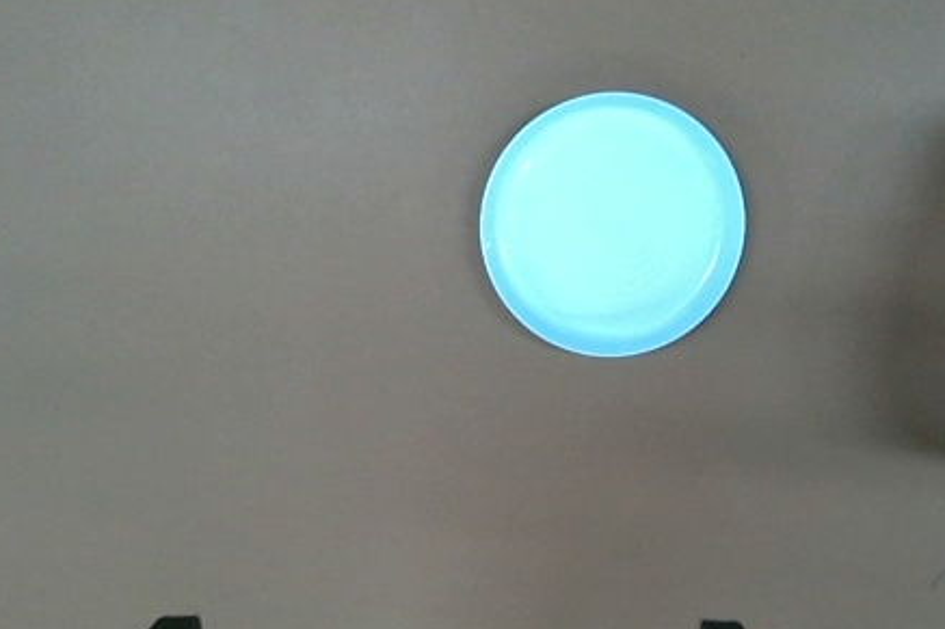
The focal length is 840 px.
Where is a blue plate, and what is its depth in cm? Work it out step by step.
Location: (613, 210)
Edges: (481, 224), (744, 224)
Size in the image = 744 − 481 = 263 px
Real size ≈ 18.6 cm
Depth = focal length × real size / size in the image = 840 × 18.6 / 263 = 59.4 cm
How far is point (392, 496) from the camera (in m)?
0.662
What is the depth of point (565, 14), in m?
0.580
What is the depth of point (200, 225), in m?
0.632
